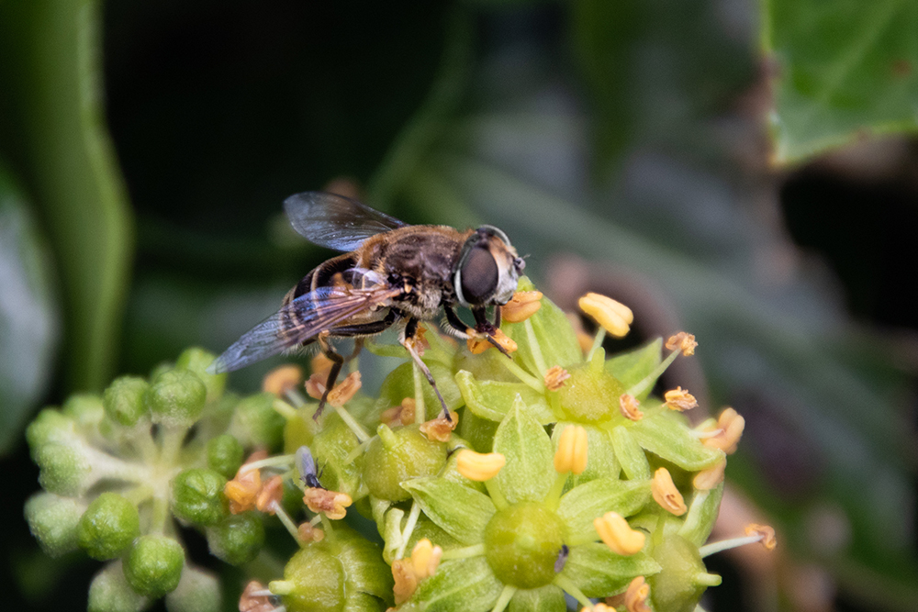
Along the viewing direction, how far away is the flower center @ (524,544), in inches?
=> 1.9 inches
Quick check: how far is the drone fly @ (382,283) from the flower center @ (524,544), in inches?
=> 0.5 inches
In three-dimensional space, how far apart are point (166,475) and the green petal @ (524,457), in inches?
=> 0.5 inches
